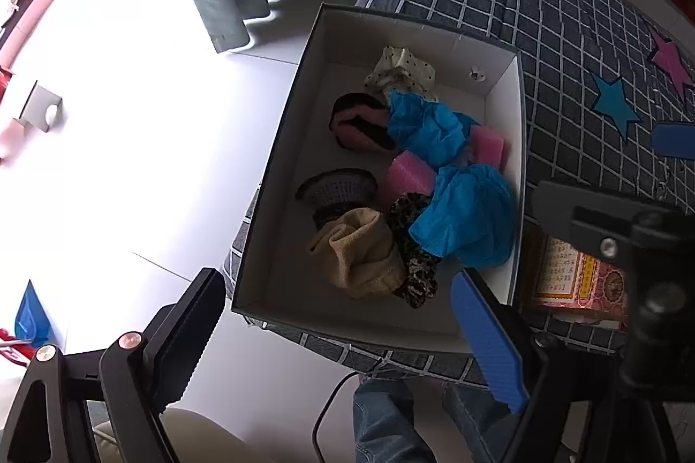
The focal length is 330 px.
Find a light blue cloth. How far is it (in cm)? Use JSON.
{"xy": [468, 219], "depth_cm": 21.1}
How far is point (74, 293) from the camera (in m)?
0.816
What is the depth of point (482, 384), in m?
0.272
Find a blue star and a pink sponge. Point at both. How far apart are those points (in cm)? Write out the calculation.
Blue star: at (611, 103), depth ≈ 36.4 cm
Pink sponge: at (406, 175), depth ≈ 26.2 cm
Gap in the image plane ≈ 38.5 cm
Depth gap = 36.4 - 26.2 = 10.2 cm
Total distance = sqrt(gap in the image plane^2 + depth gap^2) = sqrt(38.5^2 + 10.2^2) = 39.8 cm
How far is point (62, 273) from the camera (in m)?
0.831
